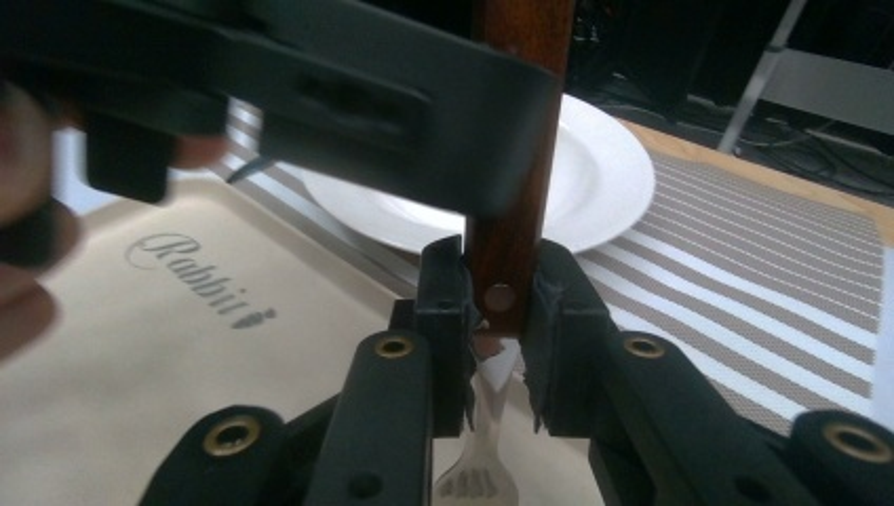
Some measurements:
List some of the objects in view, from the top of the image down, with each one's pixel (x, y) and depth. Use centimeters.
black cable: [606, 100]; 187.4 cm
black cable: [779, 159]; 156.8 cm
white plate: [604, 180]; 27.7 cm
striped placemat: [774, 296]; 24.5 cm
beige tray: [188, 308]; 22.1 cm

